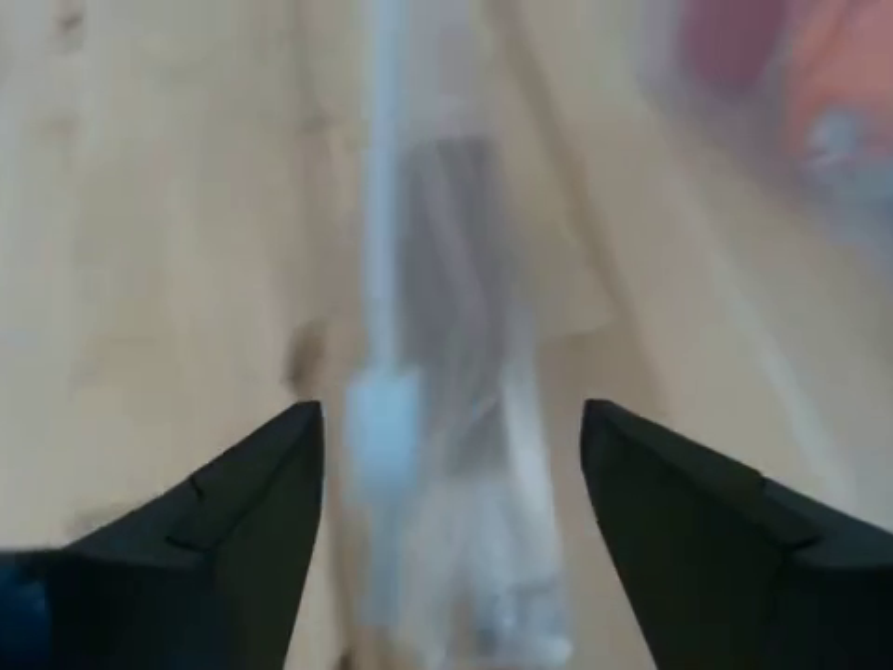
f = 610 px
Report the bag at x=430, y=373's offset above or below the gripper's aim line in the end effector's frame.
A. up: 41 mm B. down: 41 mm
B
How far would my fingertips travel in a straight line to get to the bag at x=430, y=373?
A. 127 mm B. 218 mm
A
